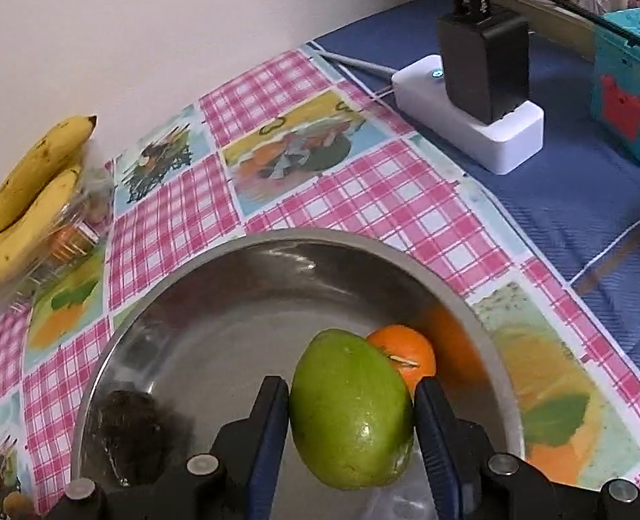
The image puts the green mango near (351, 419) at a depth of 4.0 inches.
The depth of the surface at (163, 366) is 9.1 inches.
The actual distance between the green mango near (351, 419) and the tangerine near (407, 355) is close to 2.6 inches.
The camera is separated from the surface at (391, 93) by 12.5 inches.
